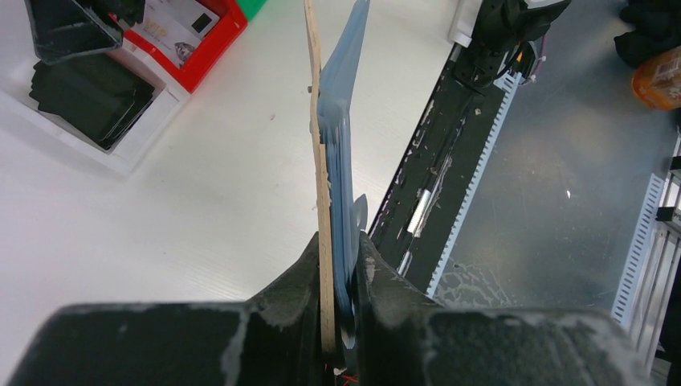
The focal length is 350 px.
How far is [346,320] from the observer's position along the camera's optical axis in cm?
9.1

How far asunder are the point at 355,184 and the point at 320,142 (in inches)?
15.48

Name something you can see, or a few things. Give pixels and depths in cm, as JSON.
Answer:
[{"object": "card holder", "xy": [337, 105], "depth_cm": 10.4}]

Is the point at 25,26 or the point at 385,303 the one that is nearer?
the point at 385,303

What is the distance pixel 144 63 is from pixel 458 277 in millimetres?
491

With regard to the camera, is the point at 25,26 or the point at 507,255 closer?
the point at 25,26

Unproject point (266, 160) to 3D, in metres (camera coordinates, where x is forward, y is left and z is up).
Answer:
(0.461, 0.106, 0.045)

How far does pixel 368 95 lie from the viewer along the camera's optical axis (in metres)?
0.509

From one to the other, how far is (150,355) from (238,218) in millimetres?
431

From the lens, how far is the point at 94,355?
0.102 feet

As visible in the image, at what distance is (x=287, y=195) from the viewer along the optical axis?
465 millimetres

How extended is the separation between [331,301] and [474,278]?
0.497 meters

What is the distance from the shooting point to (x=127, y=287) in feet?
1.325

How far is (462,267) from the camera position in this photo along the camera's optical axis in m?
0.527

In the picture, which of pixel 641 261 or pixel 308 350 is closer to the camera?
pixel 308 350

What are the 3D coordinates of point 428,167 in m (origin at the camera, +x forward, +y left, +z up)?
(0.527, -0.125, 0.040)

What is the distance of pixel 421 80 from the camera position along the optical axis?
536mm

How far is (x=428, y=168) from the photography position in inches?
20.72
